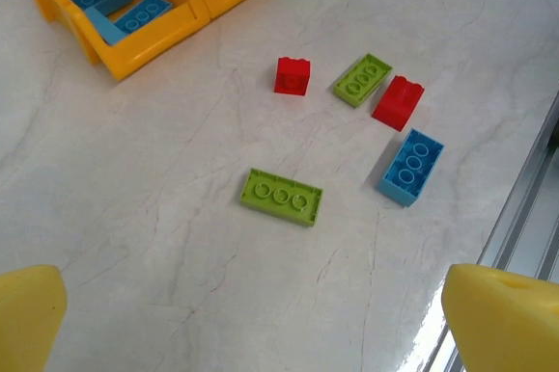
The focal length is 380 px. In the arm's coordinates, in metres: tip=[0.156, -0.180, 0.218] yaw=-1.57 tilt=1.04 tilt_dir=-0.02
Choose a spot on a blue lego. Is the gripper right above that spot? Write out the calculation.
Blue lego: pixel (412, 166)
Spot straight below the gripper: (239, 354)
Gap right in the image ≈ 0.151 m
Gap up in the image ≈ 0.144 m
Image right, in the arm's axes = (cos(yaw), sin(yaw)) = (cos(-1.57), sin(-1.57)) = (0.001, -1.000)
Image up, in the arm's axes = (-sin(yaw), cos(yaw)) = (1.000, 0.001)
Move = gap right × image right + gap up × image up = 0.151 × (0.001, -1.000) + 0.144 × (1.000, 0.001) = (0.144, -0.151) m
Goal = tip + move = (0.156, -0.180) + (0.144, -0.151) = (0.300, -0.331) m
Length of the move = √(0.144² + (-0.151)²) = 0.209 m
Lined up (within 0.02 m)? 0.209 ≥ 0.02, so no
